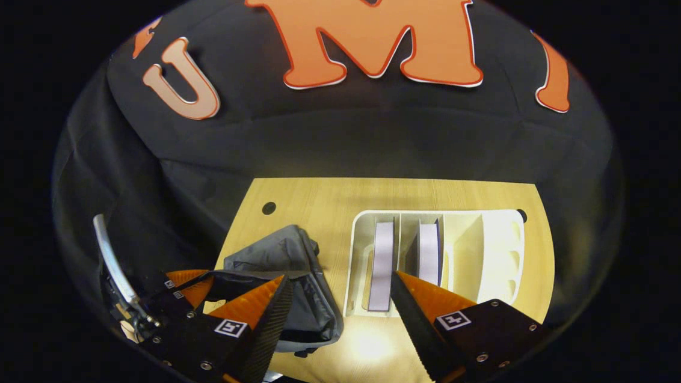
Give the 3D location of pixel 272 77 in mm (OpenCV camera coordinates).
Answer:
(-131, -261, 305)

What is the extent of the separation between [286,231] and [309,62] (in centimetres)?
49.9

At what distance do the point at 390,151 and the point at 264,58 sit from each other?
0.398 m

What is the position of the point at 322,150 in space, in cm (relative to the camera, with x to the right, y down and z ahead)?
(-5.1, -13.3, 53.4)

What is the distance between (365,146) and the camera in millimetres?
494

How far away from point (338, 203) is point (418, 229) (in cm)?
37.2

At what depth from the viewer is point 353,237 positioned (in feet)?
1.168

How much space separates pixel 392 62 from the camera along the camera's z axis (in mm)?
256

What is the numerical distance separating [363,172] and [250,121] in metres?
0.384

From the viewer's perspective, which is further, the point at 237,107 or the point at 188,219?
the point at 188,219

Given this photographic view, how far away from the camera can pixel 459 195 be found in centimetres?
52.9

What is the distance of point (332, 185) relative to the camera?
2.219 ft

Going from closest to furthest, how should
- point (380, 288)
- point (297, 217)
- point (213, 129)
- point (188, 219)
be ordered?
point (380, 288) → point (213, 129) → point (297, 217) → point (188, 219)

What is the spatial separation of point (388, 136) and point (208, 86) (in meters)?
0.471

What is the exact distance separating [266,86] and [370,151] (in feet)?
1.068

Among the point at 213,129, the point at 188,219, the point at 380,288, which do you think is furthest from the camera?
the point at 188,219

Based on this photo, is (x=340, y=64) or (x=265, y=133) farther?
(x=265, y=133)

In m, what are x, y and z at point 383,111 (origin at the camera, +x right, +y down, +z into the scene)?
(0.092, -0.192, 0.371)

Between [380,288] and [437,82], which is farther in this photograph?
[437,82]

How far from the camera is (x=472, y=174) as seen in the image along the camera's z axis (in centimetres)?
51.2

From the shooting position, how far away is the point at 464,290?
0.968ft

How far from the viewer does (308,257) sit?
491mm

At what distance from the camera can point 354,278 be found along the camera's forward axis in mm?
378
